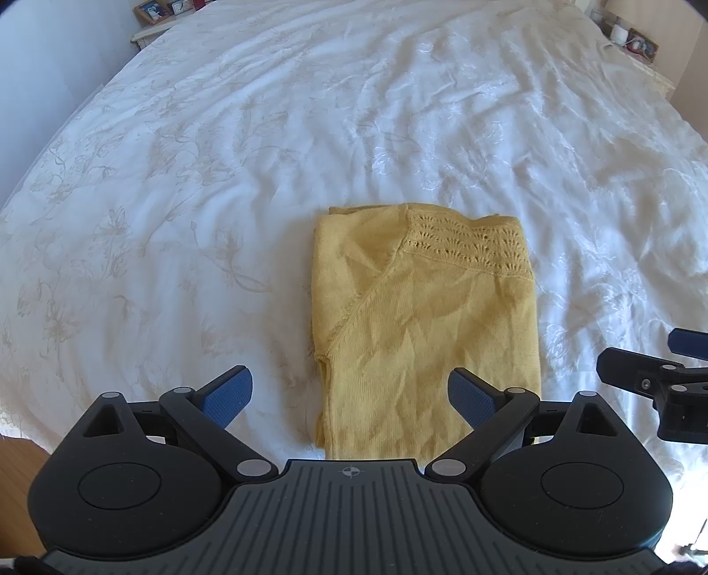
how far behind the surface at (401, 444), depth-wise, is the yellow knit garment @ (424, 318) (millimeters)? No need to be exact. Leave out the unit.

43

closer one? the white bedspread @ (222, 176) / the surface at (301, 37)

white bedspread @ (222, 176)

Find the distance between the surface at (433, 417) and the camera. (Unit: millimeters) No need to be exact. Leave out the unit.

257

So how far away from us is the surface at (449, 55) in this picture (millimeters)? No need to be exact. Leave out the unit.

498

